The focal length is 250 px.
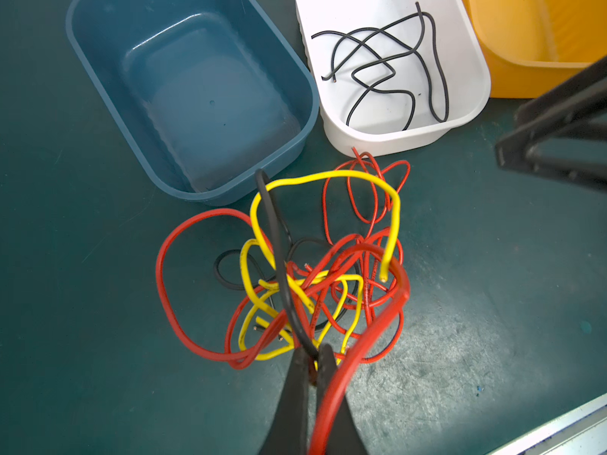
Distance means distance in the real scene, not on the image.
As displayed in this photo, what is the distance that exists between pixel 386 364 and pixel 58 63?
1.597 ft

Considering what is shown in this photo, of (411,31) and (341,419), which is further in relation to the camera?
(411,31)

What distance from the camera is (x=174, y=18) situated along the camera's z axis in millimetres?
299

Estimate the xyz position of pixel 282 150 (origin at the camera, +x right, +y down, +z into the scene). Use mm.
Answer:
(-18, -62, 217)

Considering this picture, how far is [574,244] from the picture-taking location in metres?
0.27

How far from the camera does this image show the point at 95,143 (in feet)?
0.94

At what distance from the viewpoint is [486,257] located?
10.64 inches

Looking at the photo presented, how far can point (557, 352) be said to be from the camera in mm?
255

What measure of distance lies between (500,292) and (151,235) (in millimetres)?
368

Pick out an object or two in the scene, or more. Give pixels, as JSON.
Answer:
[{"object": "red cable", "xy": [159, 276]}, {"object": "yellow cable", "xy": [326, 175]}]

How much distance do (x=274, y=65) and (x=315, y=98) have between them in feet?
0.27

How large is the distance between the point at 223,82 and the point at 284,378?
30.8 cm

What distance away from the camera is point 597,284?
266mm

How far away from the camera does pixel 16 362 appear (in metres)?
0.25

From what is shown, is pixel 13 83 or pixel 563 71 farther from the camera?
pixel 13 83

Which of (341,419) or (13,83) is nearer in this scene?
(341,419)

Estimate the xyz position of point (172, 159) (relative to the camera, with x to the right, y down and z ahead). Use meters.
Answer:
(-0.141, -0.069, 0.275)

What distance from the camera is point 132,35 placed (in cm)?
28.8
